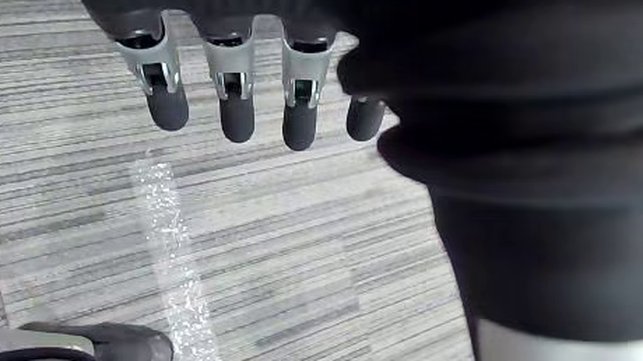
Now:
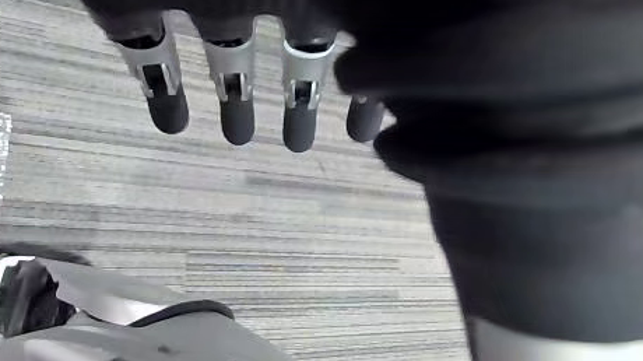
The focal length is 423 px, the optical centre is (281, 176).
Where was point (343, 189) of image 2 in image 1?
hidden
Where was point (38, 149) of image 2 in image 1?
[200, 185]
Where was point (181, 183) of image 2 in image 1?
[323, 180]
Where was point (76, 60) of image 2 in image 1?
[206, 97]
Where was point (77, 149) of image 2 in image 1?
[234, 176]
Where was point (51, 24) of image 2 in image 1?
hidden
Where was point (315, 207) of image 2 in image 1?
hidden
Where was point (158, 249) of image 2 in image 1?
[322, 243]
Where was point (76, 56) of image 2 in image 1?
[205, 93]
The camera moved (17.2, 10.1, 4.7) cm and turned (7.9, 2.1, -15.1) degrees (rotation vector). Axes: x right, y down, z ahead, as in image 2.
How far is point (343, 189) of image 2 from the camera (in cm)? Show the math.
In image 1: hidden, so can't triangulate
Depth by eye ≈ 73.0 cm
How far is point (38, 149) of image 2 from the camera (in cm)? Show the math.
In image 1: (200, 185)
Lens distortion: small
Without the rotation = (200, 185) rotated by (-7.9, -2.1, 15.1) degrees = (176, 220)
Shift in x = 176 − 38 = 138 px
Pixels from centre = 176 − 281 = -105 px
Depth = (focal length × move right − pixels from centre × move ahead) / shift = (423 × 17.2 − (-105) × 4.7) / 138 = (7275.6 − (-493.5)) / 138 = 7769.1 / 138 = 56.3 cm
